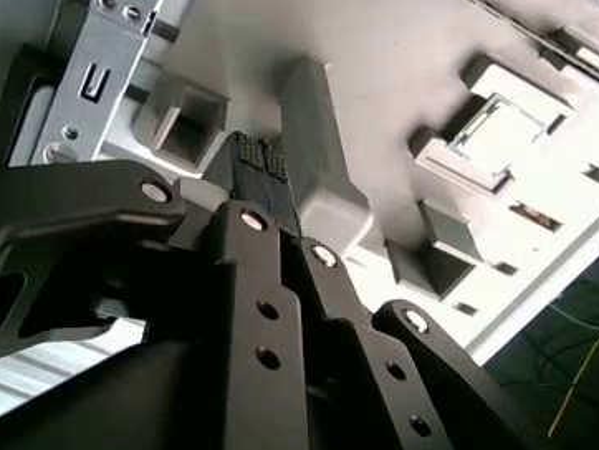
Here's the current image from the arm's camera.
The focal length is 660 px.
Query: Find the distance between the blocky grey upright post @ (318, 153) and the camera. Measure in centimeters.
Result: Around 26.2cm.
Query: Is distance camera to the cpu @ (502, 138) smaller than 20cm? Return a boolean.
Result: False
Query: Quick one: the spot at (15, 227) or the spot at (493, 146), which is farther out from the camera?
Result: The spot at (493, 146).
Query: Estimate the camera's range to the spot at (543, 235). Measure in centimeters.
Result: Around 43.5cm.
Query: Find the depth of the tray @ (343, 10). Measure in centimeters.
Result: Around 33.7cm.
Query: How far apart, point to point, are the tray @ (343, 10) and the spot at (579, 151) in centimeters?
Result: Around 16.6cm.
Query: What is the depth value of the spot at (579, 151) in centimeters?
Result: Around 40.1cm.
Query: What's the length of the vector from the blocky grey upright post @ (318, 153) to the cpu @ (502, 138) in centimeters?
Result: Around 14.9cm.
